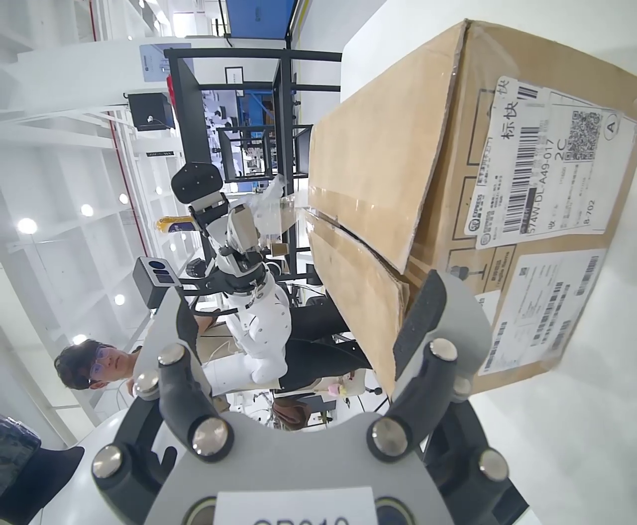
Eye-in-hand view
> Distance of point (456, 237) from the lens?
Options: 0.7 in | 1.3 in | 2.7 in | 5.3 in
5.3 in
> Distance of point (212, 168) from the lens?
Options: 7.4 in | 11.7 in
11.7 in
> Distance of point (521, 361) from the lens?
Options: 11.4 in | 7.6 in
7.6 in
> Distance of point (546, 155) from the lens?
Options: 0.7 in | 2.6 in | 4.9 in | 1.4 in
4.9 in
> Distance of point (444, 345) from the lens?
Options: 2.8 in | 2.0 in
2.8 in
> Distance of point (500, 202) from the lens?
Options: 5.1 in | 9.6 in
5.1 in
